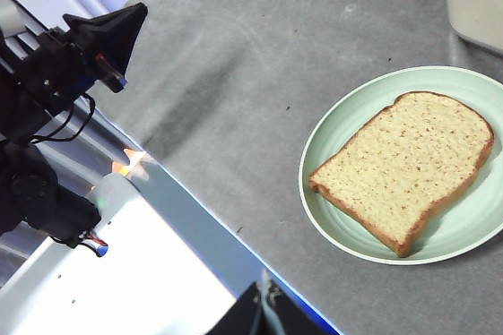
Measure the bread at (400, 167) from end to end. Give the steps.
True span ≈ 14.1 cm
Opposite edges: (354, 219), (459, 102)
Apparent span = sqrt((459 - 354)^2 + (219 - 102)^2) = 157 px
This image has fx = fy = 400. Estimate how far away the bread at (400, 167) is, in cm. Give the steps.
Distance = focal length * true span / apparent span = 400 * 14.1 / 157 = 35.9 cm
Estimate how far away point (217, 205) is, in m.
0.46
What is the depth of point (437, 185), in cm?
33.5
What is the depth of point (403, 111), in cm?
38.2
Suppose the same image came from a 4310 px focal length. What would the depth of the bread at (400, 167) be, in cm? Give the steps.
Distance = focal length * true span / apparent span = 4310 * 14.1 / 157 = 387.1 cm
